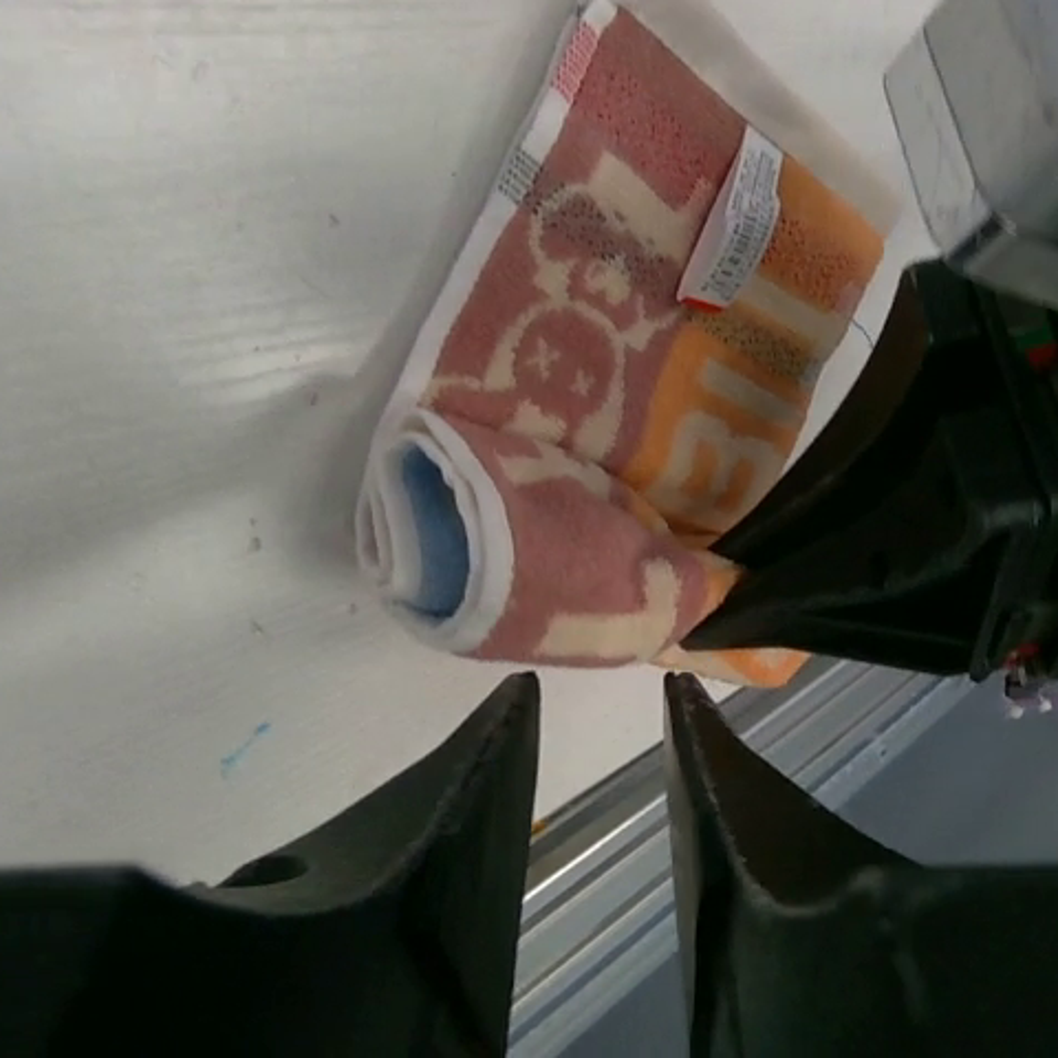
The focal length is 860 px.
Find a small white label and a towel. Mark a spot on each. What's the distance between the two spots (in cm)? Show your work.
Small white label: at (737, 232), depth ≈ 24.1 cm
Towel: at (580, 428), depth ≈ 23.2 cm
Gap in the image plane ≈ 7.1 cm
Depth gap = 24.1 − 23.2 = 0.9 cm
Distance = √(gap in the image plane² + depth gap²) = √(7.1² + 0.9²) = 7.2 cm
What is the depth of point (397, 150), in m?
0.19
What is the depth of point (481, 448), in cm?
19.2
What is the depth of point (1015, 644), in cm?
20.0
